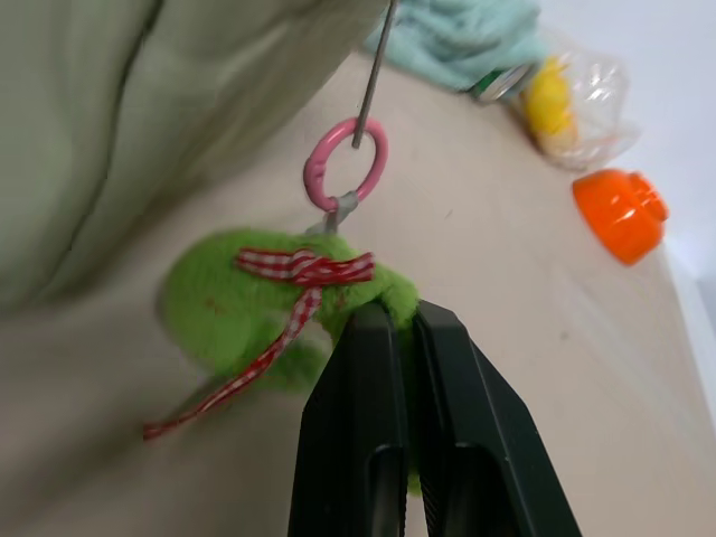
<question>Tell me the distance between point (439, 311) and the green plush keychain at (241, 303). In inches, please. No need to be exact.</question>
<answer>2 in</answer>
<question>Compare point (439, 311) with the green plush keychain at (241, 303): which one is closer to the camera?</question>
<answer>point (439, 311)</answer>
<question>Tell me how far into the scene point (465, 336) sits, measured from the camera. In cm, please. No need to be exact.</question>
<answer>8 cm</answer>
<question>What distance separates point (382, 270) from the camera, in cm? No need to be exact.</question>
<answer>9 cm</answer>
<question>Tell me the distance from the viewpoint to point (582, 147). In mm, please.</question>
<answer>455 mm</answer>
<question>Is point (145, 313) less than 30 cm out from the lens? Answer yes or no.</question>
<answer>yes</answer>
